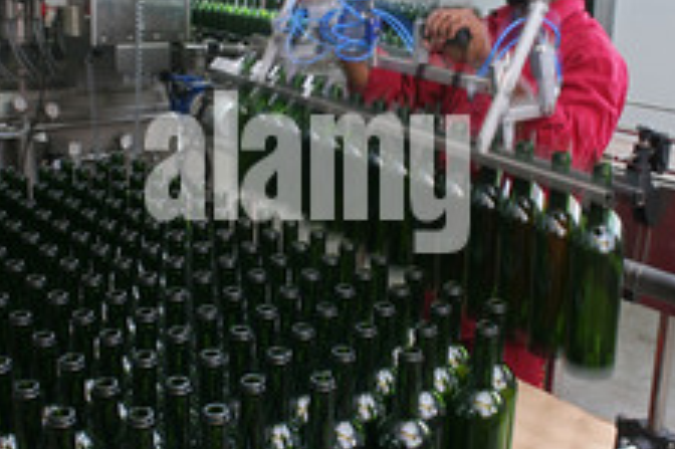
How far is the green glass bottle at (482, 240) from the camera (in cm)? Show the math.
Endpoints: (479, 169), (479, 313)
Physical size ≈ 25.9 cm
Apparent size = 313 − 169 = 144 px
Focal length ≈ 900 px
Distance = focal length × physical size / apparent size = 900 × 25.9 / 144 = 161.9 cm
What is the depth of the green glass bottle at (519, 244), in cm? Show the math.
Endpoints: (529, 141), (508, 343)
Physical size ≈ 35.4 cm
Apparent size = √((529 − 508)² + (343 − 141)²) = 203 px
Distance = focal length × physical size / apparent size = 900 × 35.4 / 203 = 156.9 cm
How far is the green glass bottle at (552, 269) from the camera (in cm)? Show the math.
Endpoints: (569, 155), (541, 357)
Physical size ≈ 34.3 cm
Apparent size = √((569 − 541)² + (357 − 155)²) = 204 px
Distance = focal length × physical size / apparent size = 900 × 34.3 / 204 = 151.3 cm
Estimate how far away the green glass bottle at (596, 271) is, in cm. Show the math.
Endpoints: (606, 190), (593, 375)
Physical size ≈ 30.6 cm
Apparent size = √((606 − 593)² + (375 − 190)²) = 185 px
Distance = focal length × physical size / apparent size = 900 × 30.6 / 185 = 148.9 cm
